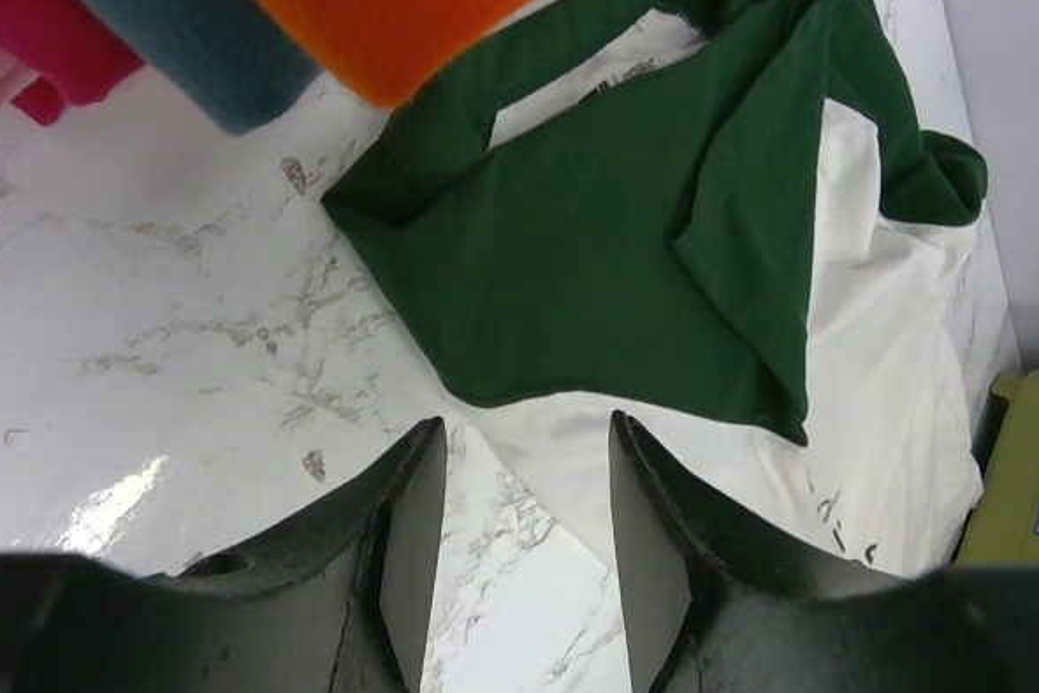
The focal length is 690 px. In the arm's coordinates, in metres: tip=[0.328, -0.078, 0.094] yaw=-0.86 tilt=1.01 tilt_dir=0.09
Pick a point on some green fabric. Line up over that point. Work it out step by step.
Green fabric: pixel (621, 252)
Going straight down, the gripper lands at: (341, 389)
Error right in the image ≈ 0.119 m
Error up in the image ≈ 0.043 m
Image right, in the arm's axes = (cos(yaw), sin(yaw)) = (cos(-0.86), sin(-0.86)) = (0.652, -0.758)
Image up, in the arm's axes = (-sin(yaw), cos(yaw)) = (0.758, 0.652)
Move = error right × image right + error up × image up = 0.119 × (0.652, -0.758) + 0.043 × (0.758, 0.652) = (0.110, -0.062) m
Target = tip + move = (0.328, -0.078) + (0.110, -0.062) = (0.438, -0.140) m
Distance to move = √(0.110² + (-0.062)²) = 0.126 m
Lined up already (within 0.02 m)? 0.126 ≥ 0.02, so no
